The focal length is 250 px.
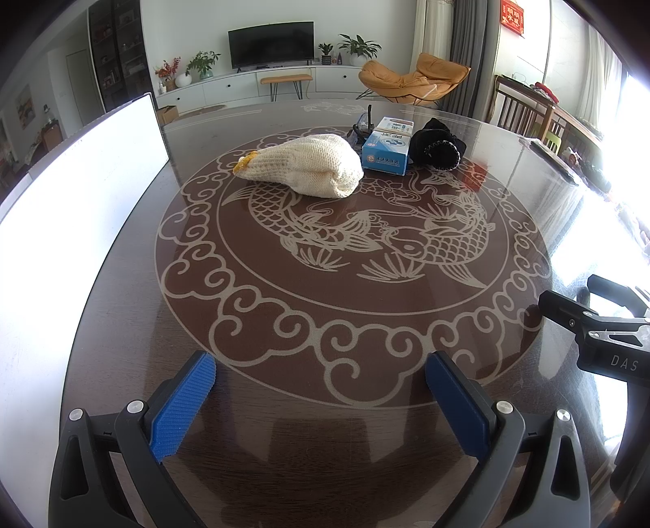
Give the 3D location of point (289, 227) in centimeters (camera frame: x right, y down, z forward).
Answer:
(-2.0, -3.8, 17.2)

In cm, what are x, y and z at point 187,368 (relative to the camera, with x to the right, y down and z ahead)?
(-5.3, 3.5, 8.7)

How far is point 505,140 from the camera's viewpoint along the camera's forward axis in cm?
36.4

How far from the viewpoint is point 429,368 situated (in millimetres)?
105

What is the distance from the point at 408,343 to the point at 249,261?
0.347 feet

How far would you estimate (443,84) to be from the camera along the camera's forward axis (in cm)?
136.8

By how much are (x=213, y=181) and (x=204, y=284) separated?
5.05 inches

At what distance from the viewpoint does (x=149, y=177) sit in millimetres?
223

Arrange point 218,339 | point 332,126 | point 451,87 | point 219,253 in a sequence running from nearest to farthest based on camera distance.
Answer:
point 218,339 → point 219,253 → point 332,126 → point 451,87

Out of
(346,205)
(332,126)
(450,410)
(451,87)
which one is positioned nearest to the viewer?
(450,410)

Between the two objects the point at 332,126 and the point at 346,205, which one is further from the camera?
the point at 332,126

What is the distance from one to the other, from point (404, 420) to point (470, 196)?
0.214 meters

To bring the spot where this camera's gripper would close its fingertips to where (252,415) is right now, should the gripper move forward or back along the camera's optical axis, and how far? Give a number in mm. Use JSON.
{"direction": "back", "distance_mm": 30}

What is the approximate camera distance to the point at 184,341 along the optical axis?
12.1cm

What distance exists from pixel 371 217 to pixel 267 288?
0.307 feet

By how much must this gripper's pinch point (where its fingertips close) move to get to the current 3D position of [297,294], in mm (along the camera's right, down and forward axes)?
(-11, -28, 9)

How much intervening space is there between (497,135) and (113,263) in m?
0.680

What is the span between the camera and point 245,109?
1.274ft

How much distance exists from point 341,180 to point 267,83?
2.516m

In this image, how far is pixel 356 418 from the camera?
0.328 feet

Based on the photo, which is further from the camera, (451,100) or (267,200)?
(451,100)

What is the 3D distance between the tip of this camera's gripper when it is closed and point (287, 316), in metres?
0.023

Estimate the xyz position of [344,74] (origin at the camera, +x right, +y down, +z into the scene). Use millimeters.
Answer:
(271, -2143, 1911)

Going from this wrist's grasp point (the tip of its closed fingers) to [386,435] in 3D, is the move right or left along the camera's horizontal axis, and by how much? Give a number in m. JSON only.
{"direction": "right", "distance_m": 0.031}

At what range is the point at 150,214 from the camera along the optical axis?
0.630 ft

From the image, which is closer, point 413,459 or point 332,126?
point 413,459

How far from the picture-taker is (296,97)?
2.090 meters
